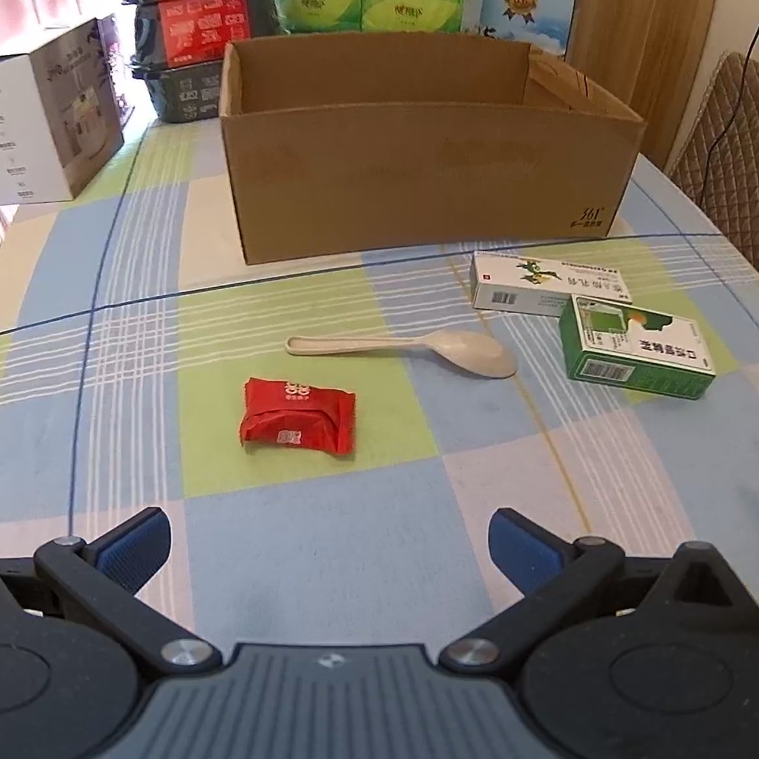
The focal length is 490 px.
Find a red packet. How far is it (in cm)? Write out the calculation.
Location: (283, 412)
Edges: (245, 409), (353, 423)
Size in pixels = √((353 - 245)² + (423 - 409)²) = 109 px
Real size ≈ 6.2 cm
Distance from the camera = focal length · real size / size in pixels = 490 · 6.2 / 109 = 27.9 cm
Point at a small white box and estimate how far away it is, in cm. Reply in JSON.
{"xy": [505, 282], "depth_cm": 32.6}
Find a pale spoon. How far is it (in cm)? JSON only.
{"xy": [472, 350], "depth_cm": 29.9}
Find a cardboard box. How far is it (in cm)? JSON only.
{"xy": [360, 140], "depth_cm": 29.4}
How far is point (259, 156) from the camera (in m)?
0.293
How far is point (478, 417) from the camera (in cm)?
29.0
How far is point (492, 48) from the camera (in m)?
0.413
